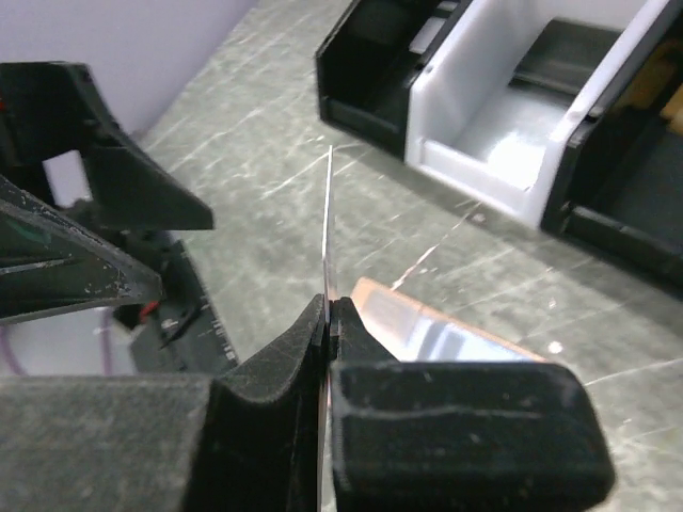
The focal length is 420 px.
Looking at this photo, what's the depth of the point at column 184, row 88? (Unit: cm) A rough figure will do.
66 cm
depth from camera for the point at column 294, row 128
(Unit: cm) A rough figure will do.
48 cm
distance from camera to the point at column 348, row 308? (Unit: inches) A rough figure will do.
5 in
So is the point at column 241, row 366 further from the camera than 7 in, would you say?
No
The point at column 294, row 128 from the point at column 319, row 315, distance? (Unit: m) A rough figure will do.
0.40 m
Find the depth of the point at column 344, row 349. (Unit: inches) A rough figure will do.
4 in
